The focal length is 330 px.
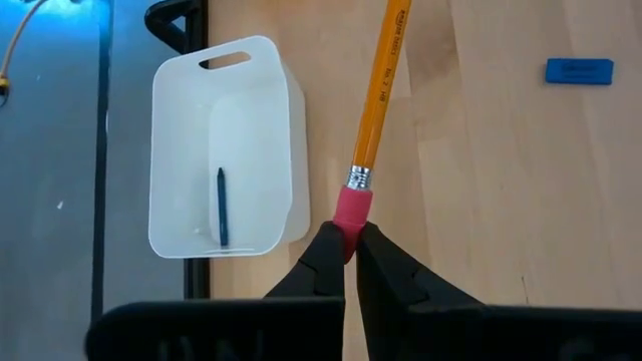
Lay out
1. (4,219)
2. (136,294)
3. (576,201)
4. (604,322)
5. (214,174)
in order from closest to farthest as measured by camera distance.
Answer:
1. (604,322)
2. (576,201)
3. (214,174)
4. (136,294)
5. (4,219)

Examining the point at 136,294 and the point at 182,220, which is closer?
the point at 182,220

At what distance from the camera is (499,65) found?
30.3 centimetres

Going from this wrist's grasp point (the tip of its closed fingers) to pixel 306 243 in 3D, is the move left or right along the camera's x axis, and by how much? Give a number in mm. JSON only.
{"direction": "left", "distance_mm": 28}

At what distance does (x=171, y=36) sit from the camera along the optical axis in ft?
1.41

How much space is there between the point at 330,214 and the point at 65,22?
2.29 metres

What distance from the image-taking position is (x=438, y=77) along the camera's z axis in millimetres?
319

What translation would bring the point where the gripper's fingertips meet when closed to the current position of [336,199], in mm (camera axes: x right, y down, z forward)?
(3, -3, 226)

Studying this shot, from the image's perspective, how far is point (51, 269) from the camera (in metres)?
1.58

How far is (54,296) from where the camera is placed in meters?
1.55

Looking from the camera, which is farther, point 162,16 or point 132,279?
point 132,279

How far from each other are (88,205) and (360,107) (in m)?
1.71

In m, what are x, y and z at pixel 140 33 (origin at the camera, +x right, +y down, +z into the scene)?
(-0.922, -0.757, 1.621)

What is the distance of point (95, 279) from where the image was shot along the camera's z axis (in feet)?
4.89

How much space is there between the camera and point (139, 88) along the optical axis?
1568 mm

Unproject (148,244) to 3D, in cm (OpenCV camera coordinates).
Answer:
(-77.1, 26.7, 142.2)

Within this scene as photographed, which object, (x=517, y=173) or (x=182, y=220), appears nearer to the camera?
(x=517, y=173)

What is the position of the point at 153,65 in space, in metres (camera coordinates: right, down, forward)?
(-0.822, -0.571, 1.559)

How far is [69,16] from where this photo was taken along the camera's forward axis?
1.81 meters

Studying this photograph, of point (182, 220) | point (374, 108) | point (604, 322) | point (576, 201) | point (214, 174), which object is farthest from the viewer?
point (214, 174)

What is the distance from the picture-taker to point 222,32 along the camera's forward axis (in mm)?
410

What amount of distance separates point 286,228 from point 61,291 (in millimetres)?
1830

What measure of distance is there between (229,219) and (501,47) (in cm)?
32.8

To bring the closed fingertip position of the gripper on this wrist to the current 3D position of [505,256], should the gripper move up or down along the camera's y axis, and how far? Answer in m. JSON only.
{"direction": "down", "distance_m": 0.044}

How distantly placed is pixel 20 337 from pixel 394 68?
7.430 feet

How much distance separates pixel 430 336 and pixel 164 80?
0.35 meters

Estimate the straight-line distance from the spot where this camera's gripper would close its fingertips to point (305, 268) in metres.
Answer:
0.04
